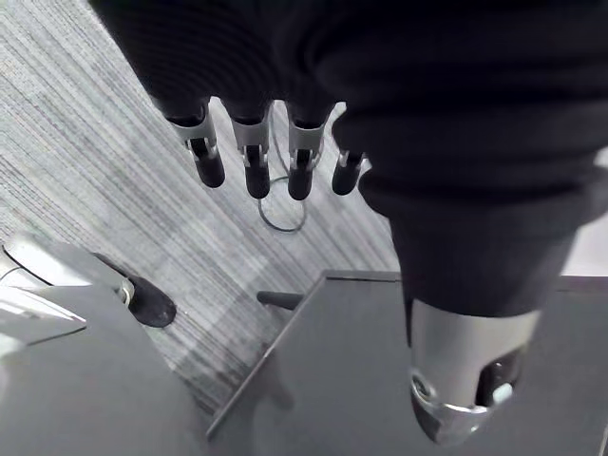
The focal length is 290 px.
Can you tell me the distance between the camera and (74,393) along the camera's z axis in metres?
0.144

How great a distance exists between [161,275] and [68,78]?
36.5cm

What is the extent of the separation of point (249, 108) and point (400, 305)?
27.5 centimetres

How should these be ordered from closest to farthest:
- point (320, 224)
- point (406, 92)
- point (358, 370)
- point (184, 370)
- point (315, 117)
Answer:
1. point (406, 92)
2. point (315, 117)
3. point (358, 370)
4. point (184, 370)
5. point (320, 224)

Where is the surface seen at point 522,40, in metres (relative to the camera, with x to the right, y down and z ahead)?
(0.026, -0.024, 0.034)

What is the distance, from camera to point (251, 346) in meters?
0.634

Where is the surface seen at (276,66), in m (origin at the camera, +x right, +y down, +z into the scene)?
(-0.008, -0.038, 0.064)

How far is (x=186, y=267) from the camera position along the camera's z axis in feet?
1.865

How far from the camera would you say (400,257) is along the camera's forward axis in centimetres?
6.5

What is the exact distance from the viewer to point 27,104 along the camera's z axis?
0.447 m

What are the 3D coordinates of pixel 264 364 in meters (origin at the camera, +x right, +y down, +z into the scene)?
(-0.065, 0.180, 0.403)

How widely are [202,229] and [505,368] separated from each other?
587 millimetres

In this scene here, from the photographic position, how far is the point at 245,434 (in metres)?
0.318

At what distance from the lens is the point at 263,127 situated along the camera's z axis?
15.4 cm

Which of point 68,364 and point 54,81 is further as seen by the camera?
point 54,81

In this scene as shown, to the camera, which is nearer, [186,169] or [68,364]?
[68,364]

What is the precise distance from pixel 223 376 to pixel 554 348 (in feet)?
1.910

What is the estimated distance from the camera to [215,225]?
0.597 m

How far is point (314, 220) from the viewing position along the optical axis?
723 millimetres

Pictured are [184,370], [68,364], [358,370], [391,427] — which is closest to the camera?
[68,364]

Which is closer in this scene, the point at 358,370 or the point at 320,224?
the point at 358,370

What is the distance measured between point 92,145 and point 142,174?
85 mm

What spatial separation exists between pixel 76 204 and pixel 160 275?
0.178 m
